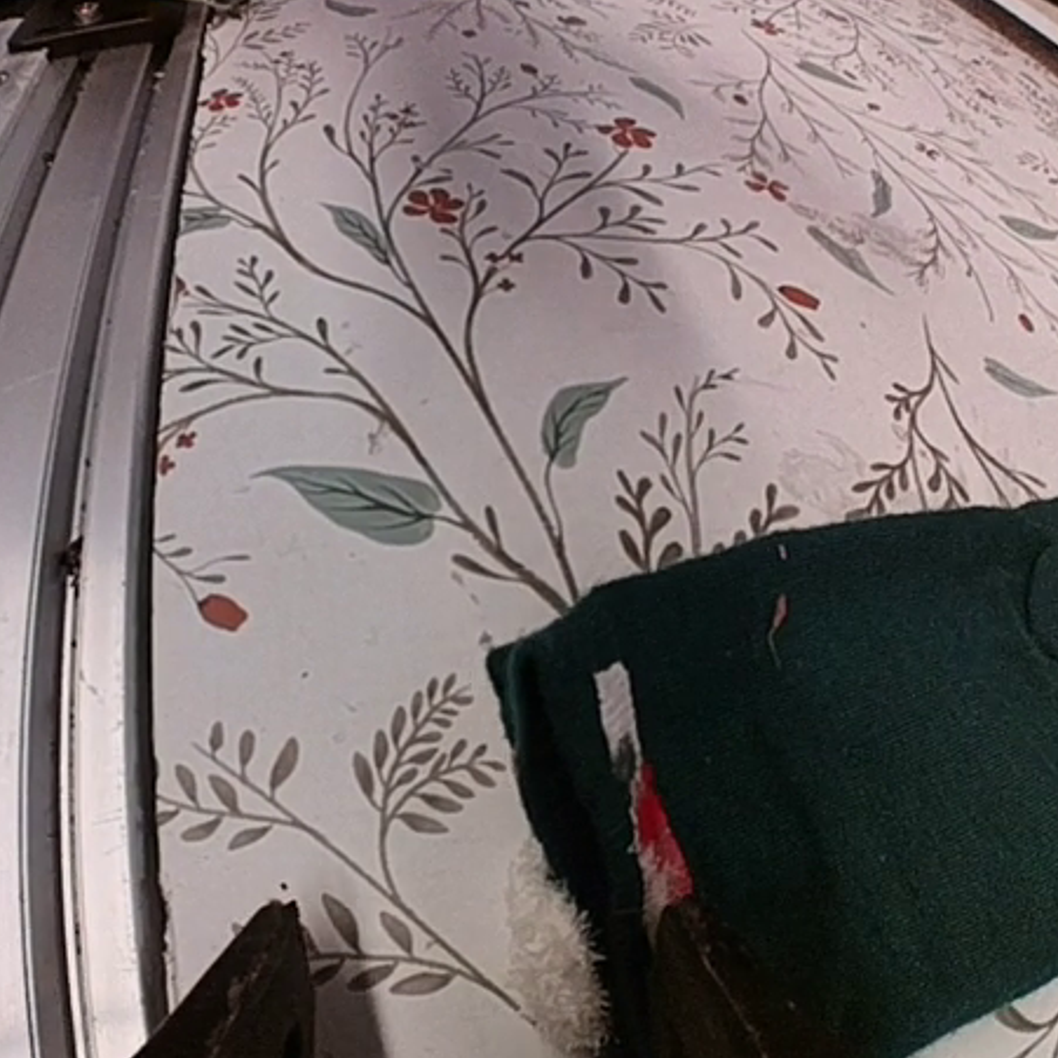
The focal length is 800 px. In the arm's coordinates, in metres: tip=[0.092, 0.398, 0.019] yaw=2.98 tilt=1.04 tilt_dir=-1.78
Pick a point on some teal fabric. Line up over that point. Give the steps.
Teal fabric: at (934, 789)
Spot straight below the gripper: (477, 942)
Error right in the picture ≈ 0.069 m
Error up in the picture ≈ 0.015 m
Picture right, in the arm's axes = (cos(yaw), sin(yaw)) = (cos(2.98), sin(2.98)) = (-0.987, 0.161)
Picture up, in the arm's axes = (-sin(yaw), cos(yaw)) = (-0.161, -0.987)
Move = error right · picture right + error up · picture up = 0.069 · (-0.987, 0.161) + 0.015 · (-0.161, -0.987) = (-0.071, -0.004) m
New position = tip + move = (0.092, 0.398) + (-0.071, -0.004) = (0.021, 0.394) m
Length of the move = √((-0.071)² + (-0.004)²) = 0.071 m
Lined up to begin with (within 0.02 m)? 0.071 ≥ 0.02, so no
